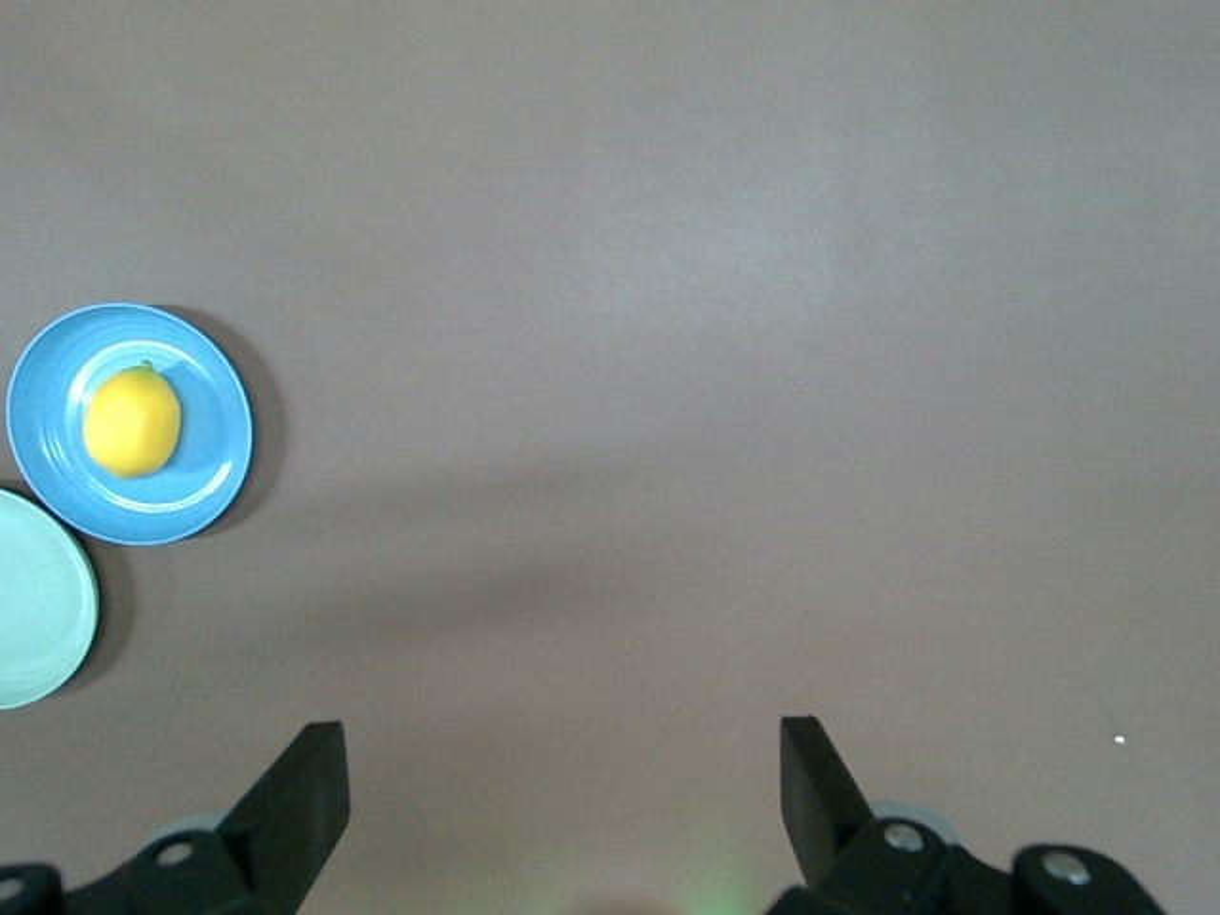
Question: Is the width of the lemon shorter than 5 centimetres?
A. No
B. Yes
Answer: A

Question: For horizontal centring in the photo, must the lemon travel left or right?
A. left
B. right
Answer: B

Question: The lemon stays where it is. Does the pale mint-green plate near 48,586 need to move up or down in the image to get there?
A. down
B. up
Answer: B

